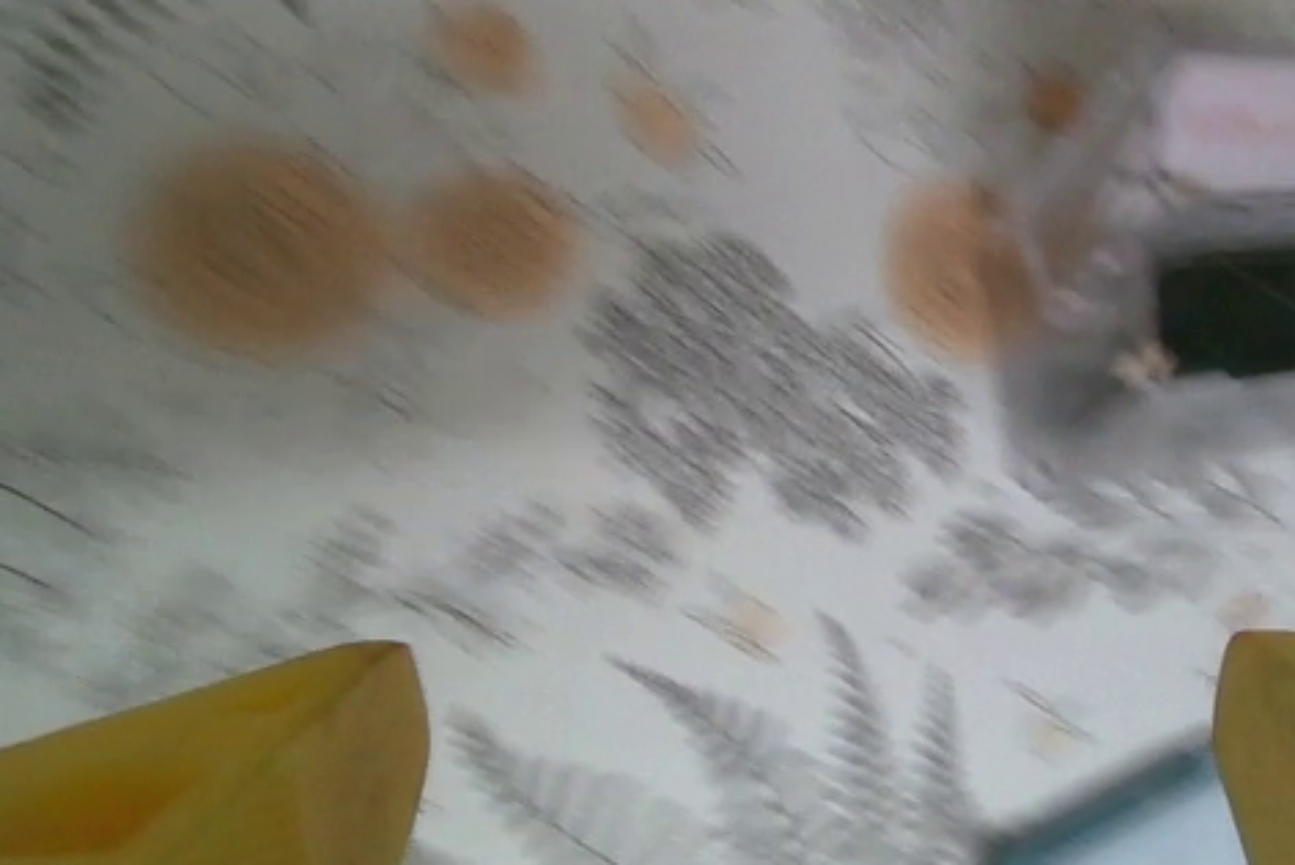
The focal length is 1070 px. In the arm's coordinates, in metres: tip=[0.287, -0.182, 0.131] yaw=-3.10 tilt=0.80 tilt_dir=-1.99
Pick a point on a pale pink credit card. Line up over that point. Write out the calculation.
Pale pink credit card: at (1244, 119)
Going straight down, the gripper lands at: (557, 621)
Offset right in the image ≈ 0.122 m
Offset up in the image ≈ 0.095 m
Image right, in the arm's axes = (cos(yaw), sin(yaw)) = (cos(-3.10), sin(-3.10)) = (-0.999, -0.042)
Image up, in the arm's axes = (-sin(yaw), cos(yaw)) = (0.042, -0.999)
Move = offset right · image right + offset up · image up = 0.122 · (-0.999, -0.042) + 0.095 · (0.042, -0.999) = (-0.118, -0.100) m
New position = tip + move = (0.287, -0.182) + (-0.118, -0.100) = (0.169, -0.282) m
Distance to move = √((-0.118)² + (-0.100)²) = 0.155 m
Lined up already (within 0.02 m)? 0.155 ≥ 0.02, so no
